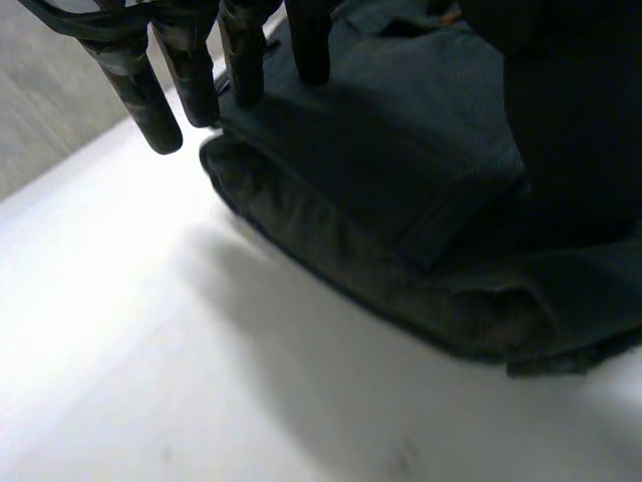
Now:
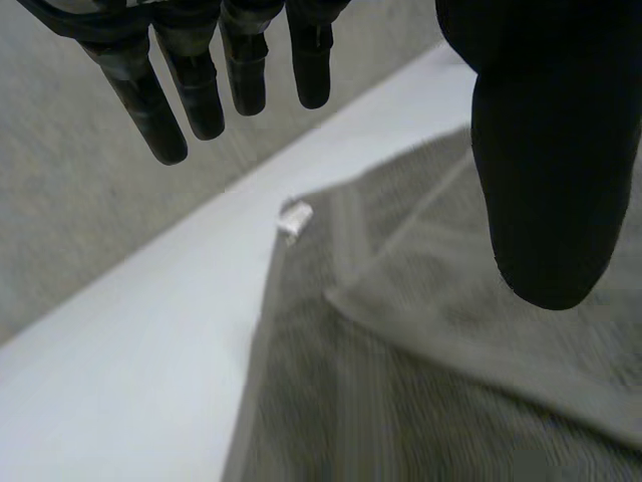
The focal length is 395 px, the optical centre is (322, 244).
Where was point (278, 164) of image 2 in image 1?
[100, 143]
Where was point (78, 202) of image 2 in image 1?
out of view
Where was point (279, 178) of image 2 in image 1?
[90, 160]
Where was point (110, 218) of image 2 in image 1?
out of view
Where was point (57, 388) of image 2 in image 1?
out of view
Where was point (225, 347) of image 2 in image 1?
out of view
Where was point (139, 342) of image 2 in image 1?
out of view
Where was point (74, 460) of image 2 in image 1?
out of view
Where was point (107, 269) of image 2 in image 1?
out of view
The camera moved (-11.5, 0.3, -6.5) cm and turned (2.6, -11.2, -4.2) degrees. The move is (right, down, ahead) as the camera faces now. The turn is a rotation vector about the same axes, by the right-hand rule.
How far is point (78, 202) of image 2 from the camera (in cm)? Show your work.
In image 1: out of view, so can't triangulate
Depth by eye ≈ 61.3 cm
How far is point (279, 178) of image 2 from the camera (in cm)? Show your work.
In image 1: (90, 160)
Lens distortion: small
With the camera's turn undone = (90, 160) rotated by (-2.6, 11.2, 4.2) degrees = (191, 172)
Parallax in x = 191 - 279 = -88 px
Pixels from centre = 191 - 322 = -131 px
Depth = (focal length × move right - pixels from centre × move ahead) / parallax = (395 × (-11.5) - (-131) × (-6.5)) / (-88) = (-4542.5 - 851.5) / (-88) = -5394 / (-88) = 61.3 cm
